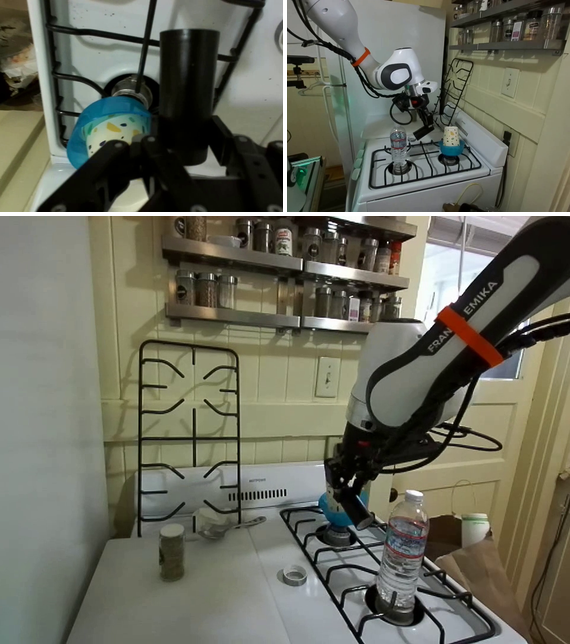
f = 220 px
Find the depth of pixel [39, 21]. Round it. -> That's 25 centimetres.
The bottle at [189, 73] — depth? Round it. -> Its depth is about 13 centimetres.
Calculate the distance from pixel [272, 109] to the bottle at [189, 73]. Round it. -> About 23 centimetres apart.
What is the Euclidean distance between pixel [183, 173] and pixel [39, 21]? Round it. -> I get 24 centimetres.
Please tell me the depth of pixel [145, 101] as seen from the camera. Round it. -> Close to 30 centimetres.
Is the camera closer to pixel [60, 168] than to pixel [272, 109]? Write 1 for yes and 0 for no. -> 0
